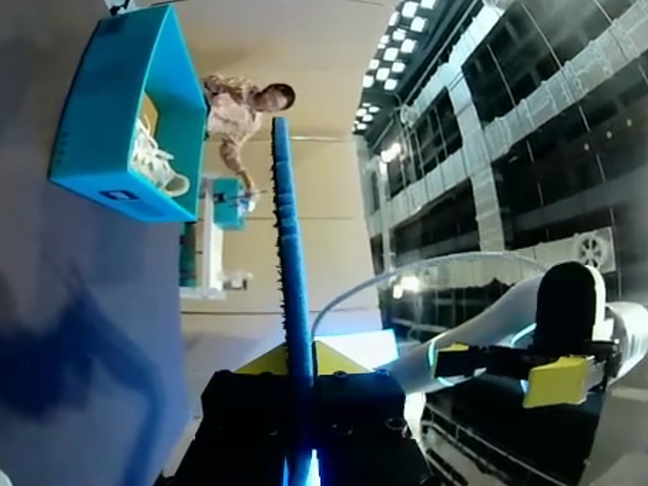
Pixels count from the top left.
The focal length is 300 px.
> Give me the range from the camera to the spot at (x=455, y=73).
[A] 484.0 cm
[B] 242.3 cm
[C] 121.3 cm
[A]
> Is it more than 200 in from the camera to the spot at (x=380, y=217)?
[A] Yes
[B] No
[A]
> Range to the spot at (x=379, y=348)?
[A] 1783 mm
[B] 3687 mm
[A]
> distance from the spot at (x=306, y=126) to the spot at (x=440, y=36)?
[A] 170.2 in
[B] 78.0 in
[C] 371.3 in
[A]
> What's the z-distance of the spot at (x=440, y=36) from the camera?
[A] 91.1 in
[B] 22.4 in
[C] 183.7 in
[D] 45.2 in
[C]
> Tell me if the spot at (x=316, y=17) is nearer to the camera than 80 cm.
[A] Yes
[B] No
[B]
